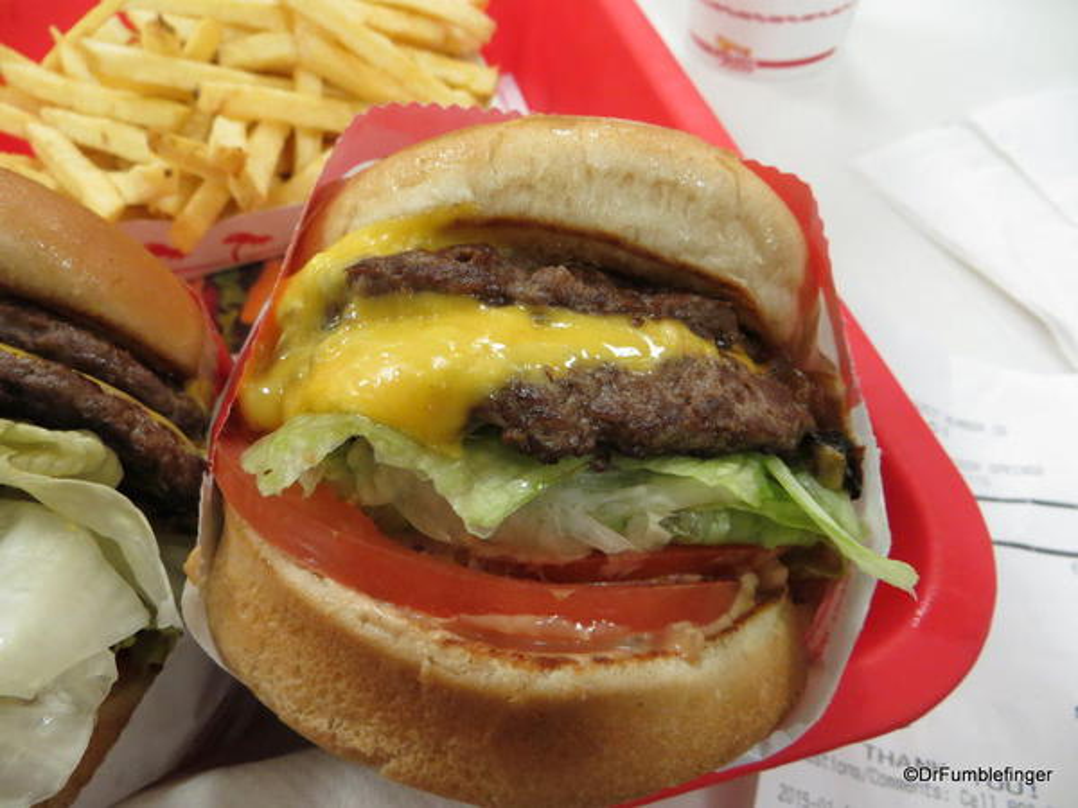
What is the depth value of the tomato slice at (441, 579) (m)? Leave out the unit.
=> 0.244
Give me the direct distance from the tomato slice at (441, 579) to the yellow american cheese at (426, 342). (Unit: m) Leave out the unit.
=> 0.042
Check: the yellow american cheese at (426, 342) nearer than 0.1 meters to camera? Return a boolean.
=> False
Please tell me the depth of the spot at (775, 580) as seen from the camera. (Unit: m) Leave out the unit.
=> 0.259
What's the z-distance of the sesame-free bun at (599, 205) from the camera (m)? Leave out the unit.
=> 0.251
